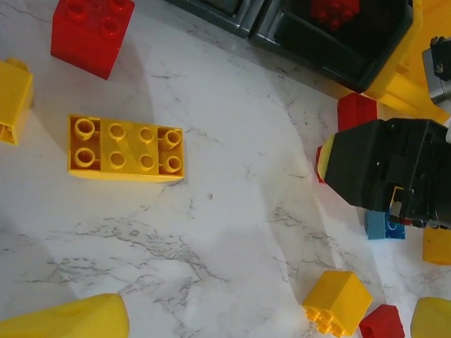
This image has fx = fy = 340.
> As the camera sees it, how much left or right, up or down, and forward or back does the small brick @ [338, 301] need to travel to get to the containers @ [293, 26]? Answer in mm. No need to be exact. Positive means right and down and forward. Return JSON.
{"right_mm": -33, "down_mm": -201, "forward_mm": -6}
> In the picture, is the long brick @ [124, 148] further left or further right than the small brick @ [338, 301]? Return JSON.
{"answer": "left"}
> Is the measured width of the small brick @ [338, 301] above 20 millimetres? Return JSON.
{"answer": true}
> Toward the small brick @ [338, 301], does the long brick @ [124, 148] need to move up or down in the image? Return JSON.
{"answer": "down"}
